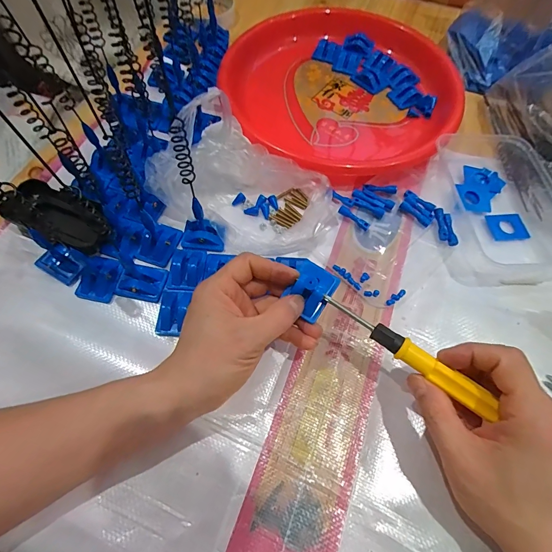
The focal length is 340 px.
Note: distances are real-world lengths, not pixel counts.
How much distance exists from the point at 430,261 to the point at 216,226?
22.3cm

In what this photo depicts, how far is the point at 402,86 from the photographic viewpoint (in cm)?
46.2

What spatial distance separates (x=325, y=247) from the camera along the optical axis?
0.358m

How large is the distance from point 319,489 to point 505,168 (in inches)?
15.79

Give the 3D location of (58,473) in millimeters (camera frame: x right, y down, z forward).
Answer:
(-145, 132, 226)

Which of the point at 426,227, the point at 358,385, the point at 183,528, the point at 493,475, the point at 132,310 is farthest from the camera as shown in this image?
the point at 426,227

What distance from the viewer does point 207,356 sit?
0.743 feet

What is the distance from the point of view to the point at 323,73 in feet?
1.560

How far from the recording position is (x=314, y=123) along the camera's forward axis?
1.429 ft

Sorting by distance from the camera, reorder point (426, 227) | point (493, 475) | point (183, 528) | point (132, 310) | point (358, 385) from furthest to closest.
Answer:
point (426, 227) → point (132, 310) → point (358, 385) → point (183, 528) → point (493, 475)

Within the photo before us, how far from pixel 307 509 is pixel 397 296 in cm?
19.3

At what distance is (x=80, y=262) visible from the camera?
12.98 inches

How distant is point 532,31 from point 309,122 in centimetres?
29.8

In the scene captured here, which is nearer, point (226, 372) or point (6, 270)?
point (226, 372)

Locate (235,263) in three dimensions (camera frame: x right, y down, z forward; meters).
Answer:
(-0.031, -0.010, 0.262)

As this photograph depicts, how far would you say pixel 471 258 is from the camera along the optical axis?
0.353 metres

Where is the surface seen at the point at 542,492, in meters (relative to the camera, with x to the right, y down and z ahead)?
(0.148, 0.120, 0.188)

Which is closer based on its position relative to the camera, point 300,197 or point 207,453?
point 207,453

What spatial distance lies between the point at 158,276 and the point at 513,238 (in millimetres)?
374

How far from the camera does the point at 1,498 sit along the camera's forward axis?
0.210 m

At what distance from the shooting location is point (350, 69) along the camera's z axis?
47.8 cm

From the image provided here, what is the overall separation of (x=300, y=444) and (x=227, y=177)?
0.910 feet
